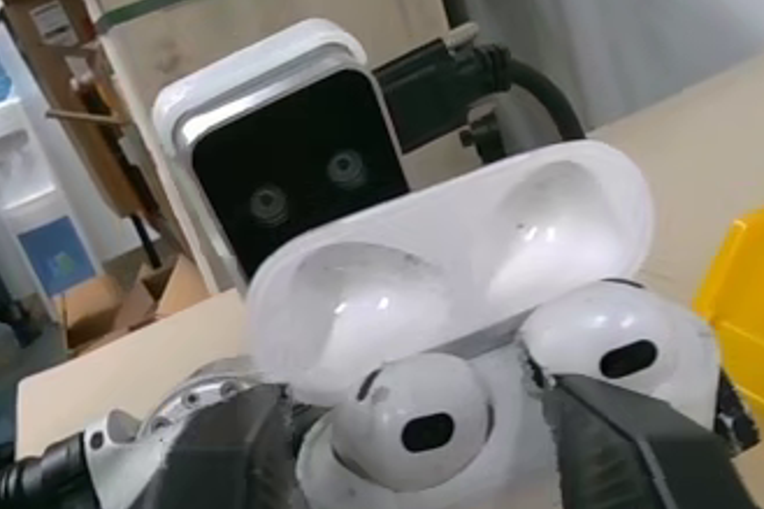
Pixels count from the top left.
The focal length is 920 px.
Input: Give me the depth of the earbud at x=414, y=426.
A) 113 millimeters
B) 168 millimeters
Output: A
Input: The earbud at x=414, y=426: how wide?
A) 71 millimeters
B) 30 millimeters
C) 46 millimeters
D) 19 millimeters
Output: D
